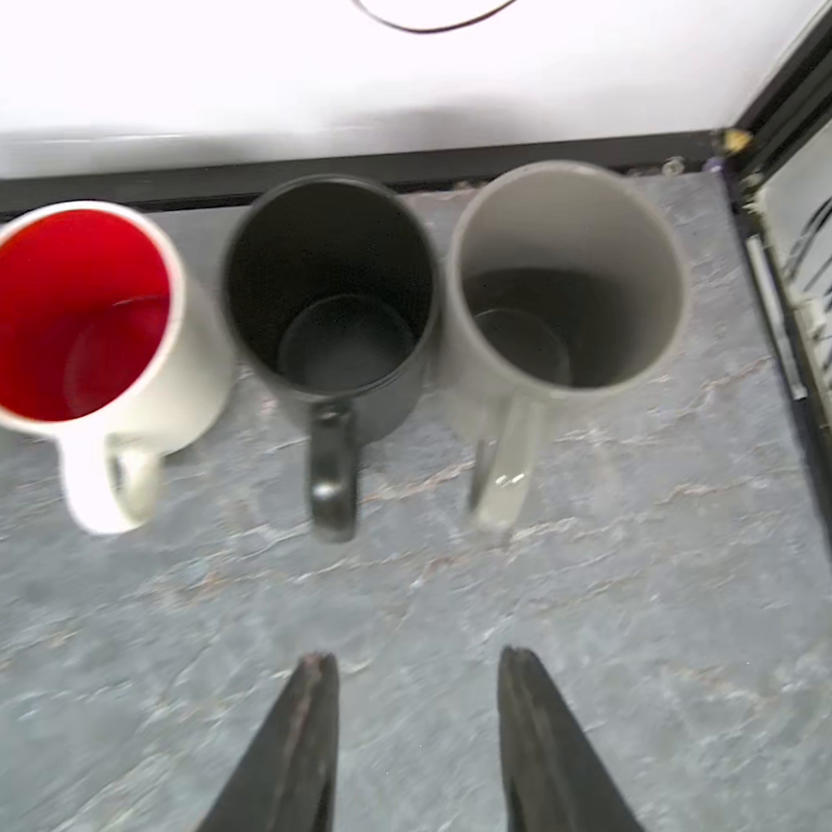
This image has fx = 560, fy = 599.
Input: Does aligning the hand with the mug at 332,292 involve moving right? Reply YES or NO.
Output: NO.
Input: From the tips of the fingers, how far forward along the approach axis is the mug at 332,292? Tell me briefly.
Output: Looks like 20.2 cm.
